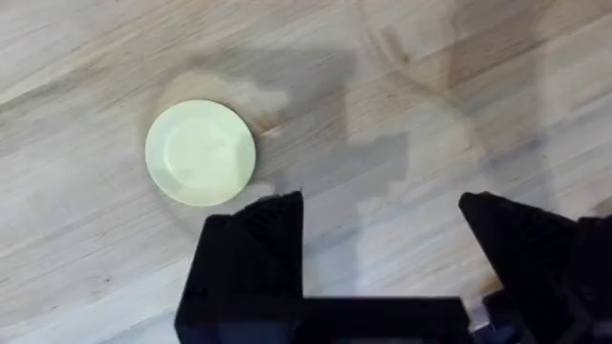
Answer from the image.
For the pale yellow plate, the width is 11.5cm.
